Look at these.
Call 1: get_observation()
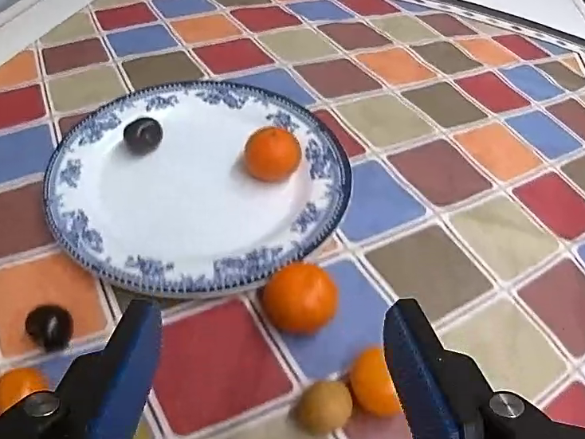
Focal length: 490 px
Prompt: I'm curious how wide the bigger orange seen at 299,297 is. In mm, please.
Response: 40 mm

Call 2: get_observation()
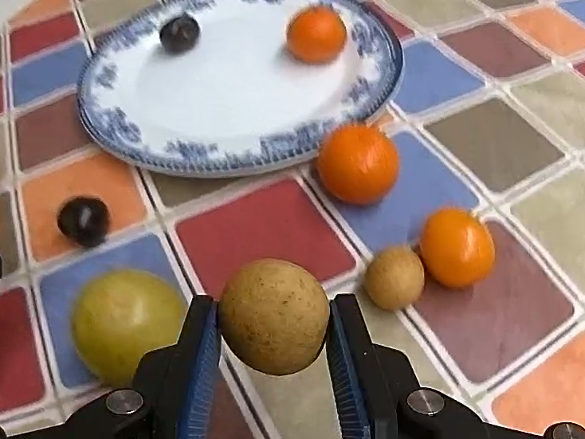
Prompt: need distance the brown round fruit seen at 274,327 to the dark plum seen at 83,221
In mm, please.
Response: 150 mm

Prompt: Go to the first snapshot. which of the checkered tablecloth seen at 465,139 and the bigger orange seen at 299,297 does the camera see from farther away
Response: the checkered tablecloth

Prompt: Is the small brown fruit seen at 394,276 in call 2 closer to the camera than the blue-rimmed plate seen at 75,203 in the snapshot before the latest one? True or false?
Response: true

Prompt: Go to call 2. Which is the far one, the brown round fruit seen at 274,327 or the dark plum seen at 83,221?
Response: the dark plum

